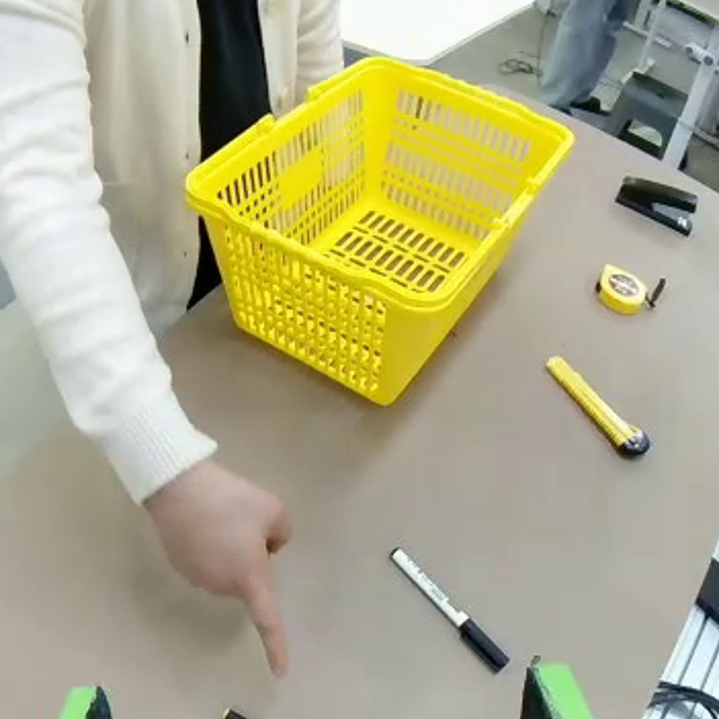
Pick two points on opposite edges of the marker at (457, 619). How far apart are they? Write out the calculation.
Physical size ≈ 13.8 cm
Endpoints: (393, 550), (502, 667)
Size in the image = √((502 − 393)² + (667 − 550)²) = 160 px
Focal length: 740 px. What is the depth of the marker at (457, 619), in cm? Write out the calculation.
Depth = focal length × physical size ÷ size in the image = 740 × 13.8 ÷ 160 = 63.8 cm
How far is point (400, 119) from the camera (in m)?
0.794
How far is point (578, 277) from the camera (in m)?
0.849
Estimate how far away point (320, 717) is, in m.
0.561
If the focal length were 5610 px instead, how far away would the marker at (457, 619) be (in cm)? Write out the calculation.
Depth = focal length × physical size ÷ size in the image = 5610 × 13.8 ÷ 160 = 483.9 cm
